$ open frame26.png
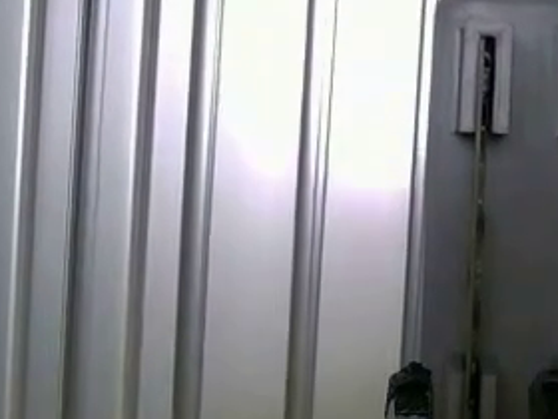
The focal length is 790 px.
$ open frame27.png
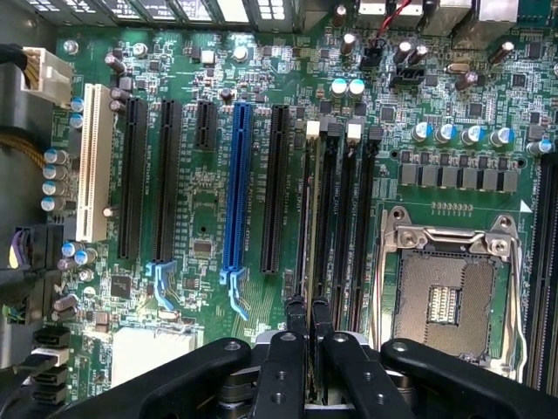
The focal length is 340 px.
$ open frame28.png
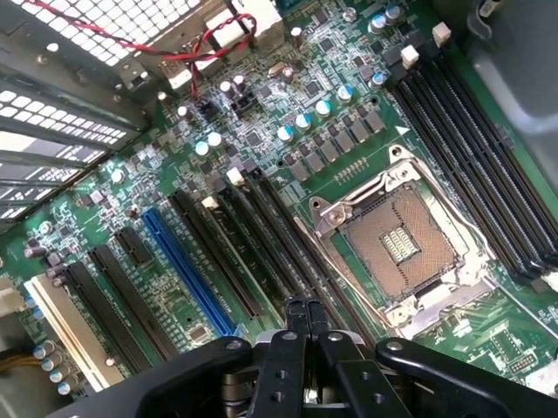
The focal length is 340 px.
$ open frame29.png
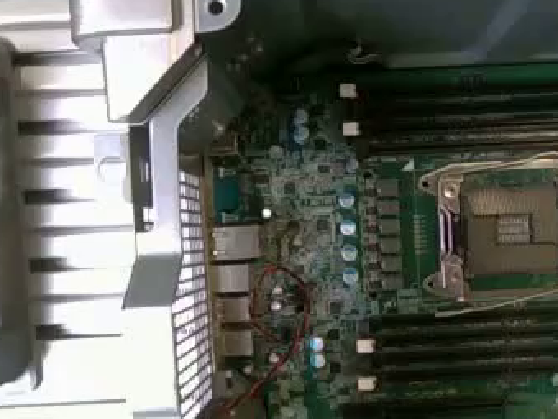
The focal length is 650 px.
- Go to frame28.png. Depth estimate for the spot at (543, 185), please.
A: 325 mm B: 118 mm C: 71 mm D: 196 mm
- D
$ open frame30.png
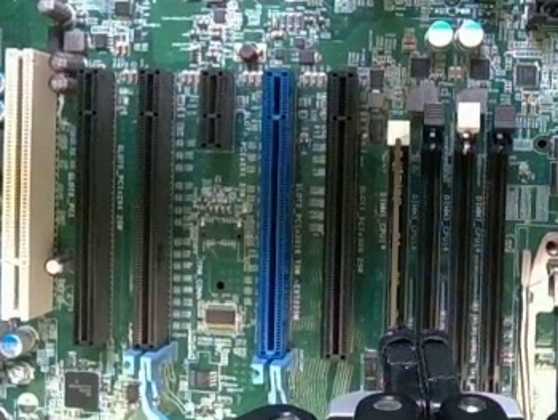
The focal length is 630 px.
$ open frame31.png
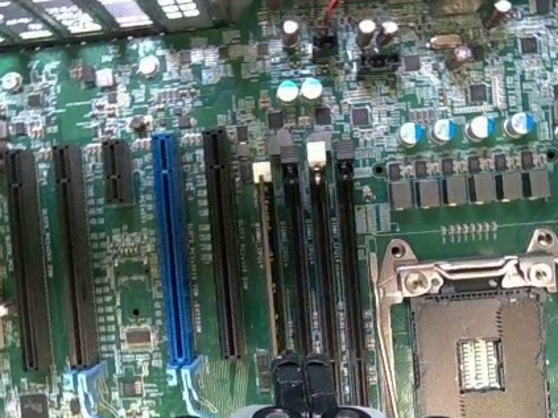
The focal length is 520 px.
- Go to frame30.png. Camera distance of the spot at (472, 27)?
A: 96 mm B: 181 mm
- B
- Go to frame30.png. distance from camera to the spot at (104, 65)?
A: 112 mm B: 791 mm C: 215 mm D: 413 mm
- C
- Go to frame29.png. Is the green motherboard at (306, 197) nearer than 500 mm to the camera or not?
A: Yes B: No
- A
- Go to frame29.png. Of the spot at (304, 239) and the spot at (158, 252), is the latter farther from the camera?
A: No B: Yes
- A
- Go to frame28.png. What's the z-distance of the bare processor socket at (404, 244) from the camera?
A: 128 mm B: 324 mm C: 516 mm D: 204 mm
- D
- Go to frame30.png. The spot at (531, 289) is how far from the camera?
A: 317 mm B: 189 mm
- B
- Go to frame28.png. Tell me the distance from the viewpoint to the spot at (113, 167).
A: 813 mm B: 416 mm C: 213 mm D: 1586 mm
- C
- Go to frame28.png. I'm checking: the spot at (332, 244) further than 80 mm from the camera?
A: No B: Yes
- B
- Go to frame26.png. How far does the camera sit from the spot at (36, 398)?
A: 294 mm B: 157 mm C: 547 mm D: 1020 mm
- A
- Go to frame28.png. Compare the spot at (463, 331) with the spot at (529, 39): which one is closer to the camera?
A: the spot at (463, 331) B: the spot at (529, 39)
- B
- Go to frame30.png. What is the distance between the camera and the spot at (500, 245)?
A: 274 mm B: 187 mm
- B
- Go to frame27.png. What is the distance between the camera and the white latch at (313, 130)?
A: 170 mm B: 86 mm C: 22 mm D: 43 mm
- A
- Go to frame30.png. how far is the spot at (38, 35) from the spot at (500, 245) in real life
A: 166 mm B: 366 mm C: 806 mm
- A
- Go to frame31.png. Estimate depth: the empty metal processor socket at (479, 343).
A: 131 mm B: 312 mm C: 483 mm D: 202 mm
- D
